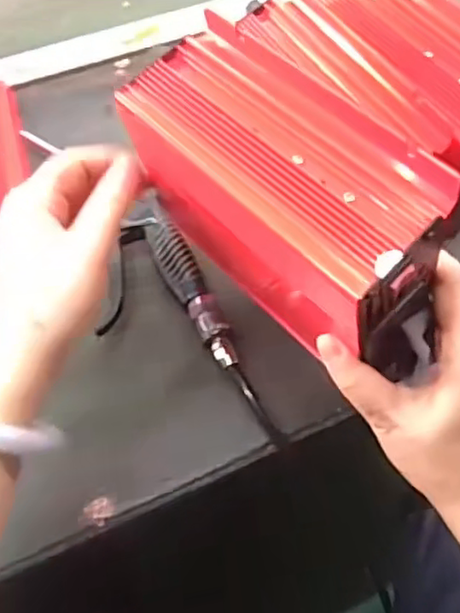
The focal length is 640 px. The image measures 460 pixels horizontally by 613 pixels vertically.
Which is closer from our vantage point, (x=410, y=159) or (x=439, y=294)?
(x=410, y=159)

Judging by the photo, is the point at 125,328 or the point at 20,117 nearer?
the point at 125,328

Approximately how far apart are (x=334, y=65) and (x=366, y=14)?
5.6 cm

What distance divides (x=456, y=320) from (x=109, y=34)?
1.531 feet

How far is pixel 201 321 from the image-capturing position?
1.538ft

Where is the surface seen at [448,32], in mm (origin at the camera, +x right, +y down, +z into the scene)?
(144, -180, 396)

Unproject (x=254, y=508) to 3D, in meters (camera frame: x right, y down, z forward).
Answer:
(0.045, 0.336, 1.141)

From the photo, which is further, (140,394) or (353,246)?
(140,394)

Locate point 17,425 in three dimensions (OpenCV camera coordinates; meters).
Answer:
(-0.105, 0.058, 0.342)

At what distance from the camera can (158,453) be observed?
45.4 cm

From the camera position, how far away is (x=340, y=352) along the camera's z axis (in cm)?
32.3

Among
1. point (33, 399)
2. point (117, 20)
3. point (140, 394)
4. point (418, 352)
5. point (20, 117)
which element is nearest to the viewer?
point (418, 352)

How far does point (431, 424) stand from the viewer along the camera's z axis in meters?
0.321

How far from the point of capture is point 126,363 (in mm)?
474

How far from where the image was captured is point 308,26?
41.8 cm

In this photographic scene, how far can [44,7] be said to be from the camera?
0.648 metres

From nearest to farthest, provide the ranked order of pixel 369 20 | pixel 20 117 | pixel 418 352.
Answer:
pixel 418 352
pixel 369 20
pixel 20 117

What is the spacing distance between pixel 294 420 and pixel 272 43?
0.856ft

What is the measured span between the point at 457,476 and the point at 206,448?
0.181 meters

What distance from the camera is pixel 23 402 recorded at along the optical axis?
0.342 metres

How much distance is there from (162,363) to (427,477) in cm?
20.9

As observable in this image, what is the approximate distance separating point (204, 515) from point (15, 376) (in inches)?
34.42

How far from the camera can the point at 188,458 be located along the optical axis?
1.488 feet
